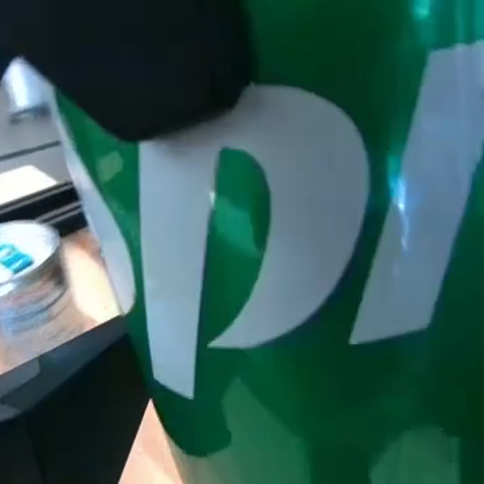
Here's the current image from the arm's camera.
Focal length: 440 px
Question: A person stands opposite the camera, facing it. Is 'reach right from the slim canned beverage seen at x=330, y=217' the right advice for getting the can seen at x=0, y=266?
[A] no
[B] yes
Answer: [B]

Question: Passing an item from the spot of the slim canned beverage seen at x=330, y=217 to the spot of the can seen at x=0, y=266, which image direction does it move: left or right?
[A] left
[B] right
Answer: [A]

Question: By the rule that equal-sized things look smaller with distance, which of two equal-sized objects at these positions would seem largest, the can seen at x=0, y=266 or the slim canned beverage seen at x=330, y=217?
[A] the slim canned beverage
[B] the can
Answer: [A]

